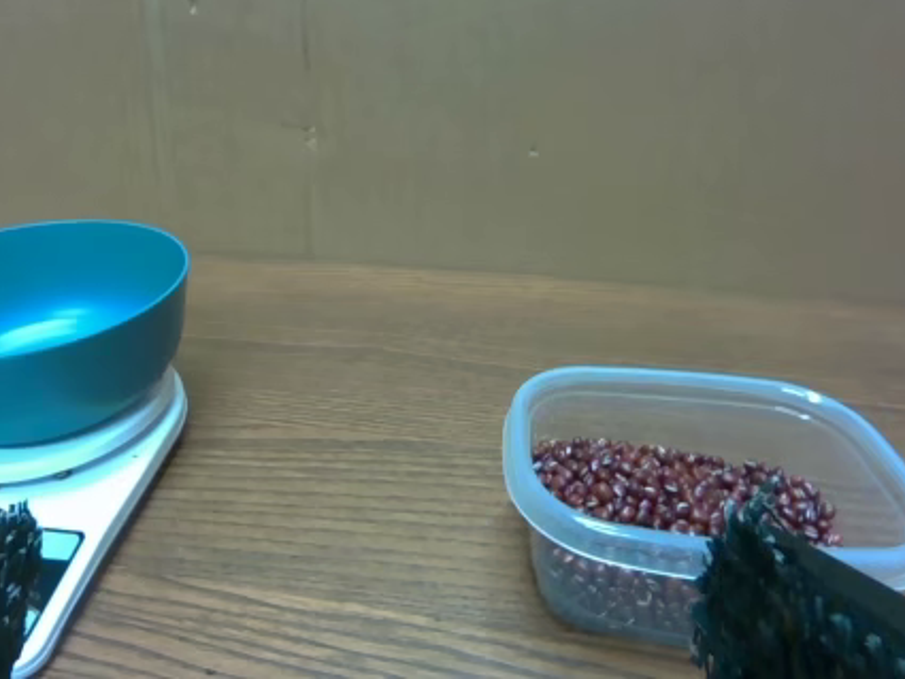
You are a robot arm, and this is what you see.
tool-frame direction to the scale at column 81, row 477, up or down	down
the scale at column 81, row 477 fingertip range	0.290 m
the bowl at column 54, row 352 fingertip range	0.253 m
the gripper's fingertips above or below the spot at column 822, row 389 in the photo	below
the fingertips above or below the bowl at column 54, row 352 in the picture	below
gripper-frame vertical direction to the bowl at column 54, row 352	down
